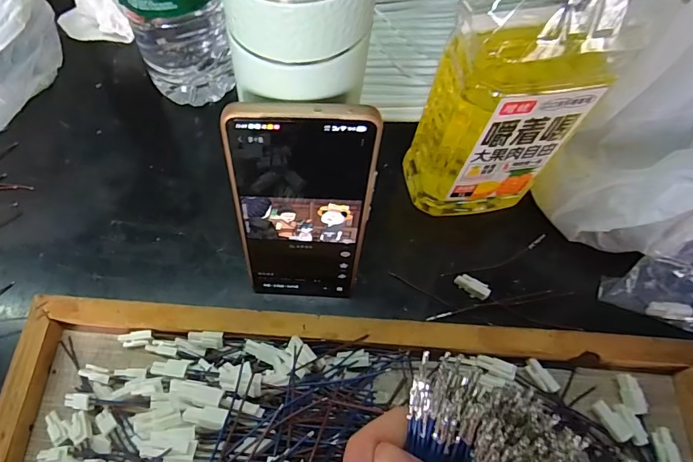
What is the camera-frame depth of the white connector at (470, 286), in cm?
33.3
